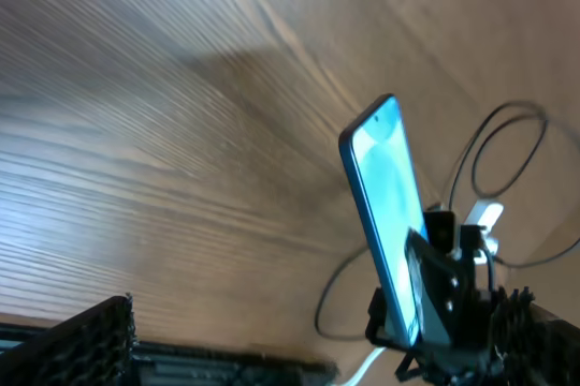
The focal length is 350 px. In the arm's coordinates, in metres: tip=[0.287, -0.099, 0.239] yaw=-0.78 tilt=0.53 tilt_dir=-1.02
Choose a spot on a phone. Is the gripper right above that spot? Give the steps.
Phone: at (373, 140)
Spot straight below the gripper: (151, 86)
Offset right in the image ~ 0.090 m
Offset up in the image ~ 0.000 m
Image right, in the arm's axes = (cos(yaw), sin(yaw)) = (cos(-0.78), sin(-0.78)) = (0.711, -0.703)
Image up, in the arm's axes = (-sin(yaw), cos(yaw)) = (0.703, 0.711)
Move = offset right * image right + offset up * image up = 0.090 * (0.711, -0.703) + 0.000 * (0.703, 0.711) = (0.064, -0.063) m
New position = tip + move = (0.287, -0.099) + (0.064, -0.063) = (0.351, -0.162) m
Distance to move = sqrt(0.064**2 + (-0.063)**2) = 0.090 m
Lined up (within 0.02 m)? 0.090 >= 0.02, so no
